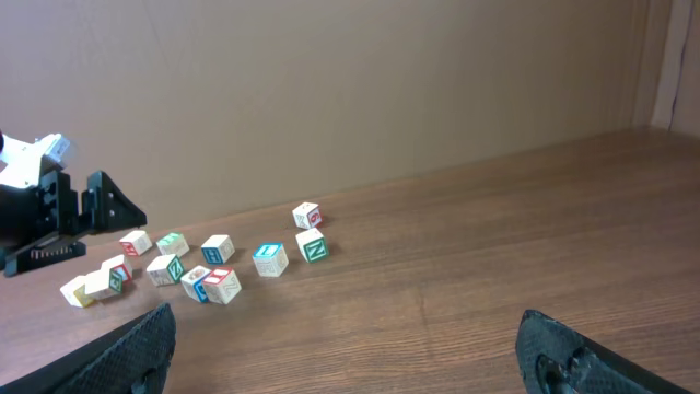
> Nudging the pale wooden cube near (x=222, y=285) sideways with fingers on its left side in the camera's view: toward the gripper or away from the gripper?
Toward the gripper.
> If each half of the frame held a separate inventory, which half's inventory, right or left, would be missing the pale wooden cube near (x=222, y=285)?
Right.
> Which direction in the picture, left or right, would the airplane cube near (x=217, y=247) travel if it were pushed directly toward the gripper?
Right.
